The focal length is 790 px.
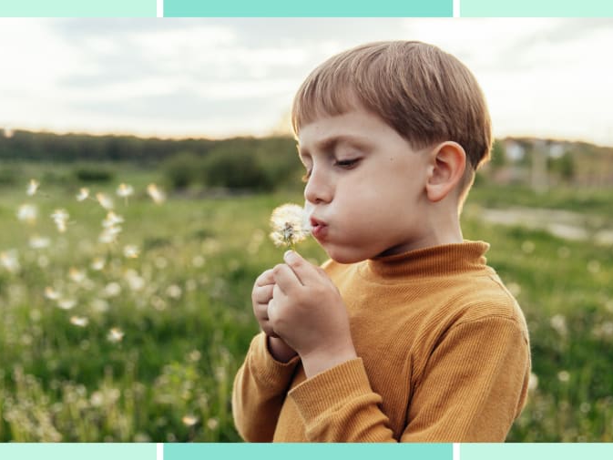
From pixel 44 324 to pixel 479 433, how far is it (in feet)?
7.05

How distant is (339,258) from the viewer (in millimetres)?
1320

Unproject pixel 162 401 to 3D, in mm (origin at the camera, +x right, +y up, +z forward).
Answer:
(-449, -534, 2479)

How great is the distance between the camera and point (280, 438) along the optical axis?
1.44 m

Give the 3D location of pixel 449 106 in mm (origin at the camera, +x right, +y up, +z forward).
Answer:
(230, 199, 1277)

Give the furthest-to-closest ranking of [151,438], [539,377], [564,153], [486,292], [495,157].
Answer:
[495,157], [564,153], [539,377], [151,438], [486,292]

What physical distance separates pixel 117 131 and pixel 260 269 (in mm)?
829

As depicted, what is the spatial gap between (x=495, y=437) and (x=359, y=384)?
0.23m

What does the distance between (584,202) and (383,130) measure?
3402mm

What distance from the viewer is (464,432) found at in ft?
3.87

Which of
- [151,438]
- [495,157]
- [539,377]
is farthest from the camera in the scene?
[495,157]

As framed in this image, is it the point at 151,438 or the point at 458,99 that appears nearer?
the point at 458,99

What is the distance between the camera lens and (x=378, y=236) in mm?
1289

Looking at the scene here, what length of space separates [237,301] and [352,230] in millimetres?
1936

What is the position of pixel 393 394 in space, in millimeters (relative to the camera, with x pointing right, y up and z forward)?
(140, -263, 1268)

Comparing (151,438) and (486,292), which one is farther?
(151,438)

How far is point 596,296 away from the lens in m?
3.44

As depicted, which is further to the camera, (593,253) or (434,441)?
(593,253)

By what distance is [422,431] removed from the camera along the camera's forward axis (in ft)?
3.99

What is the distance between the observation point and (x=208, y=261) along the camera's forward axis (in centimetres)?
352

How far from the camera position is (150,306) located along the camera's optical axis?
309 centimetres

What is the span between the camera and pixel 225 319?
2971 millimetres

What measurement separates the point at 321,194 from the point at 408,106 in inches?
7.8
